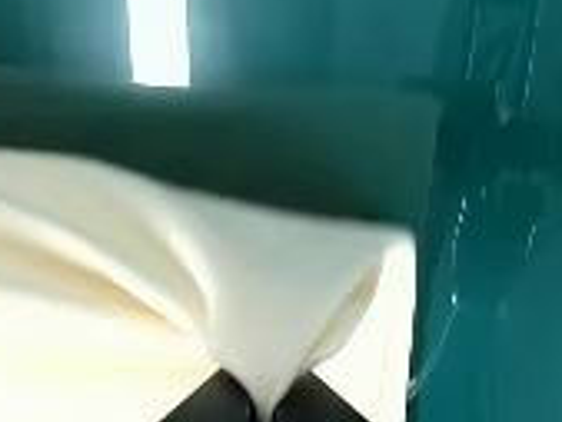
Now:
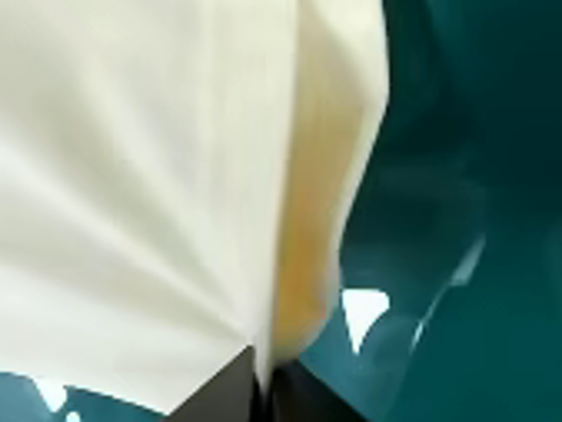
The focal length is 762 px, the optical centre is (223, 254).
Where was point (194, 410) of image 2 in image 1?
on the gripper
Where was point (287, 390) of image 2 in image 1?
on the gripper
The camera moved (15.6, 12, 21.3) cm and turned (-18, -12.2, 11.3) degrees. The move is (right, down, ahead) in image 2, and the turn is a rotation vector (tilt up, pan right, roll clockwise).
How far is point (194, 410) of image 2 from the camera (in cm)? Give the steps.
Same point in image 1: it moves with the camera, so can't triangulate
Estimated depth: about 13.2 cm
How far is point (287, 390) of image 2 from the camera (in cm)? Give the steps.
Same point in image 1: it moves with the camera, so can't triangulate
Estimated depth: about 13.8 cm
